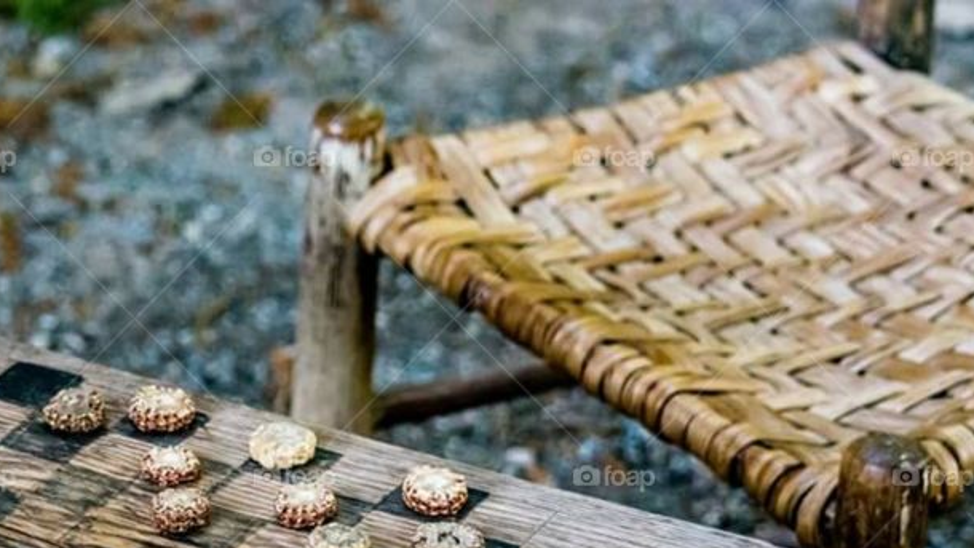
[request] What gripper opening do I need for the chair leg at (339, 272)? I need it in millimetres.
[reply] 41 millimetres
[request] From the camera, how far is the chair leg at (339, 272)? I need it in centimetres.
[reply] 185.1 centimetres
